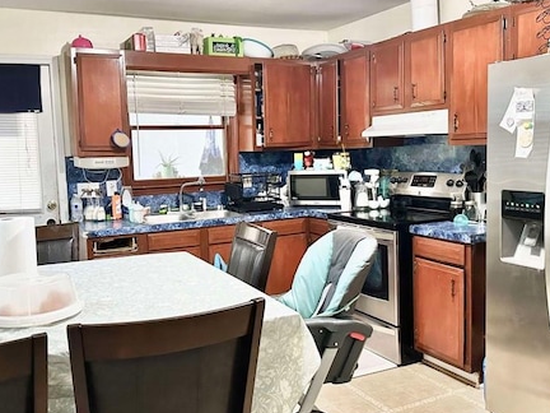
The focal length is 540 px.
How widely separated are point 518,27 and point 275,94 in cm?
210

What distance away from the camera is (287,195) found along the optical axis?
4820 millimetres

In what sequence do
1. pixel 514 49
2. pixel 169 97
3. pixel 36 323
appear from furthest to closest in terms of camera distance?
pixel 169 97 > pixel 514 49 > pixel 36 323

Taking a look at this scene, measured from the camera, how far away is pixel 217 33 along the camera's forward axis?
4.75m

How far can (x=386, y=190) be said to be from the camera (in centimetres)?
430

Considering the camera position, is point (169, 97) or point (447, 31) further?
point (169, 97)

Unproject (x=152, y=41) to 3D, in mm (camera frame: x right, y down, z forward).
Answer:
(-976, -1309, 4227)

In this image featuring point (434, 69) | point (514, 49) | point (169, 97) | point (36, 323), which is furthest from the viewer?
point (169, 97)

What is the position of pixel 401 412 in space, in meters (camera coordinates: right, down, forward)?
(0.68, 1.10, 2.90)

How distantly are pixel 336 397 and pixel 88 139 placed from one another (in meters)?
2.54

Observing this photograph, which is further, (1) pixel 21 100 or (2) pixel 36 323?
(1) pixel 21 100

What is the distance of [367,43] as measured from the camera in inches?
173

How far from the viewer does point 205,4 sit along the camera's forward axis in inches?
161

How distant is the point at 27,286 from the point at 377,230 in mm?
2418

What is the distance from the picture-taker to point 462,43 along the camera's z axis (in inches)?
134

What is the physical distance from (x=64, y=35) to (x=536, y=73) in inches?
137

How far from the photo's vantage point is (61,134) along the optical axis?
429 centimetres

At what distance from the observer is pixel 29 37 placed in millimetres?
4109

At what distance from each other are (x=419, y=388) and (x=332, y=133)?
7.52ft

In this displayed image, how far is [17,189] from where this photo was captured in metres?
4.20

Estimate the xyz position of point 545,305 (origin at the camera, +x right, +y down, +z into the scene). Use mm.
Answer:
(1162, 424, 2340)

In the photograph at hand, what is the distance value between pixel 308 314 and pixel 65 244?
1542mm

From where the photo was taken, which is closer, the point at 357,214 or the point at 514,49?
the point at 514,49
